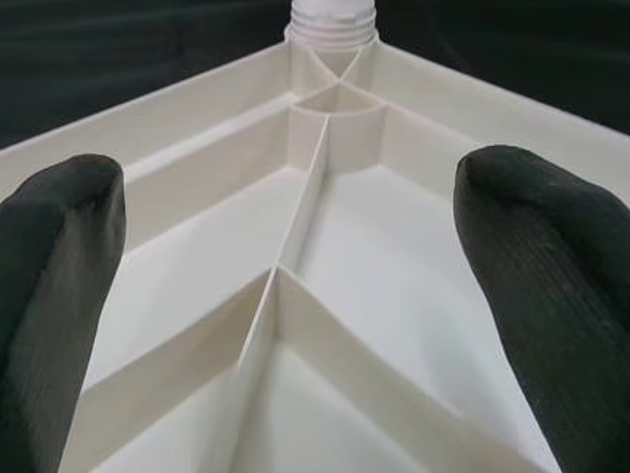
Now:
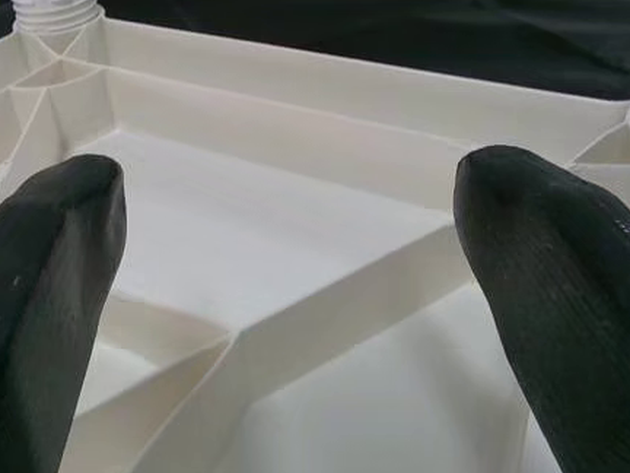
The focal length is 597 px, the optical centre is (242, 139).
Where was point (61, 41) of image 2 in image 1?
[337, 61]
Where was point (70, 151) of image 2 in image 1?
[330, 183]
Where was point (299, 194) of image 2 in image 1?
hidden
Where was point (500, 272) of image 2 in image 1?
on the gripper
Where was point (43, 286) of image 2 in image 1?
on the gripper
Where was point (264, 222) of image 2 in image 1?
hidden
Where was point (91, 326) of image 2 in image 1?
on the gripper
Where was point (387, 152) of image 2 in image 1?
out of view
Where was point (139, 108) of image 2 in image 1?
[413, 156]
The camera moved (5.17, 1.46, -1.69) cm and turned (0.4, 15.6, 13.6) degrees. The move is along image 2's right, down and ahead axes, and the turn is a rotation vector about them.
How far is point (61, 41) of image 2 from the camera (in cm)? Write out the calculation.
Same point in image 1: (337, 61)
Lens distortion: small
Without the rotation = (337, 61) rotated by (-0.4, -15.6, -13.6) degrees = (154, 65)
Disparity in x = 154 - 61 = 93 px
Pixels from centre = 154 - 242 = -88 px
Depth = (focal length * move right - pixels from centre * move ahead) / disparity = (597 * 5.17 - (-88) * (-1.69)) / 93 = (3086.49 - 148.72) / 93 = 2937.77 / 93 = 31.6 cm
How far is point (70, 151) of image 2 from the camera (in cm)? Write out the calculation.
Same point in image 1: (330, 183)
Lens distortion: small
Without the rotation = (330, 183) rotated by (-0.4, -15.6, -13.6) degrees = (176, 184)
Disparity in x = 176 - 70 = 106 px
Pixels from centre = 176 - 242 = -66 px
Depth = (focal length * move right - pixels from centre * move ahead) / disparity = (597 * 5.17 - (-66) * (-1.69)) / 106 = (3086.49 - 111.54) / 106 = 2974.95 / 106 = 28.1 cm
